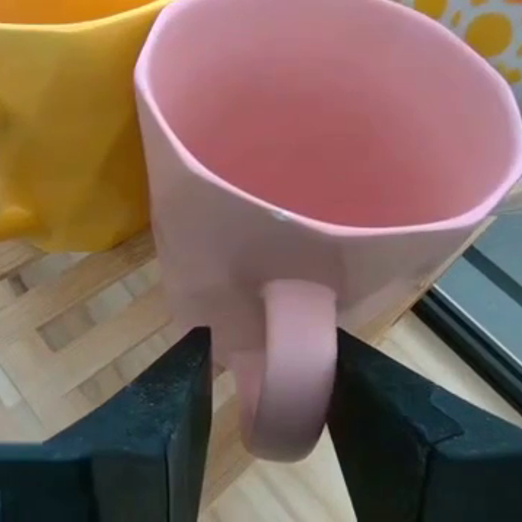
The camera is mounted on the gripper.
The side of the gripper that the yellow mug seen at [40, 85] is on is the left.
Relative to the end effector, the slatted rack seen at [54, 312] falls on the left.
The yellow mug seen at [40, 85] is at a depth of 11.4 cm.
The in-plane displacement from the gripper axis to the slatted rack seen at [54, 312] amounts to 7.4 cm left and 2.2 cm down.
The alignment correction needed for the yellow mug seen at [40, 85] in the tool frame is 5.6 cm left and 5.6 cm up.
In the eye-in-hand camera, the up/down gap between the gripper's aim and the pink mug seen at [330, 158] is 3.4 cm up.
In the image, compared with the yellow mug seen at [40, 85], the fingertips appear lower.
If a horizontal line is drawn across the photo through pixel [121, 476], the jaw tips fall above it.
